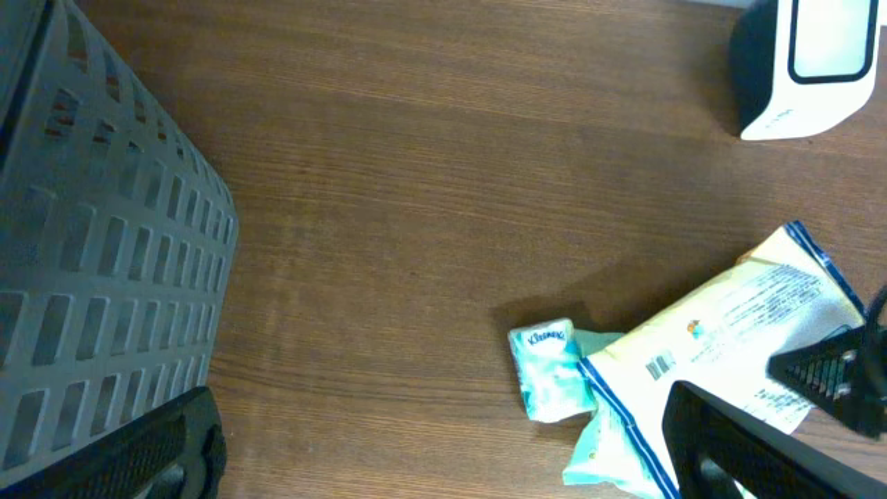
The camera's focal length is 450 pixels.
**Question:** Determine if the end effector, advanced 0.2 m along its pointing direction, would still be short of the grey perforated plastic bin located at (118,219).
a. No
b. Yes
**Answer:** a

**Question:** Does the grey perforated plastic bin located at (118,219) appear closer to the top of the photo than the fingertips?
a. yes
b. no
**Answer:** a

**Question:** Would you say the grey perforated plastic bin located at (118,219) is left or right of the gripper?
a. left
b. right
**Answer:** a

